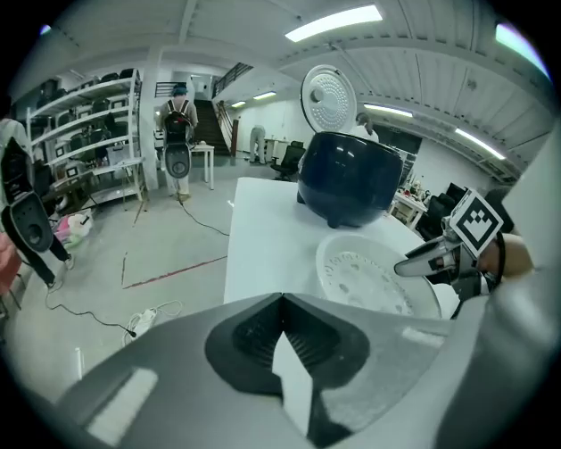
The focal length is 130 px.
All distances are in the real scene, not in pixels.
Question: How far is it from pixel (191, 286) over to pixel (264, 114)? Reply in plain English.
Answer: In the real scene, pixel (191, 286) and pixel (264, 114) are separated by 5.55 m, point to point.

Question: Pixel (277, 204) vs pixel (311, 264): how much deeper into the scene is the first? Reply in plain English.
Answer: The depth gap between pixel (311, 264) and the farther pixel (277, 204) is 0.18 m.

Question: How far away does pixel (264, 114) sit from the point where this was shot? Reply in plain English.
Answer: The z-distance from the camera to pixel (264, 114) is 4.13 m.

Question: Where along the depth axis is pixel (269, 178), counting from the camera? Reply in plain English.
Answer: The distance between the camera and pixel (269, 178) comes out to 3.40 m.

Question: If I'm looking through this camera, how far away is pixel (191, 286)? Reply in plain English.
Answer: The distance between the camera and pixel (191, 286) comes out to 0.81 m.

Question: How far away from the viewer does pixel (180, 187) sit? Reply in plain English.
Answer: The scene depth at pixel (180, 187) is 1.72 m.

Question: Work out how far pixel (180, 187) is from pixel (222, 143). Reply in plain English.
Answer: The real-world distance between pixel (180, 187) and pixel (222, 143) is approximately 3.59 m.

